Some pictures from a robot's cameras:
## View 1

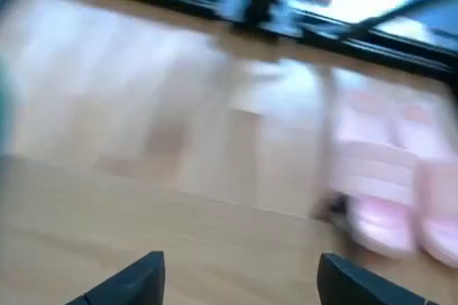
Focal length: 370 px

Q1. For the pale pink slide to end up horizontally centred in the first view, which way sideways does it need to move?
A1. left

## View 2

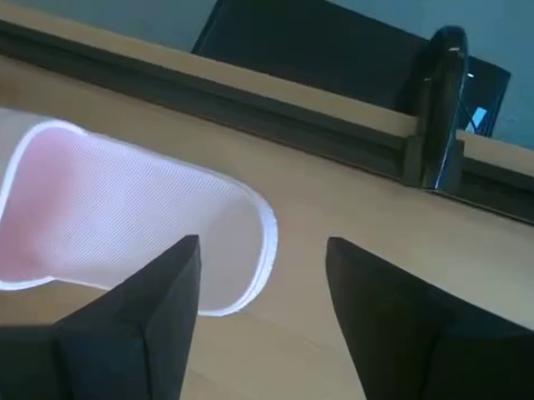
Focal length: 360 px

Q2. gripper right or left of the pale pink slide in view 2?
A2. right

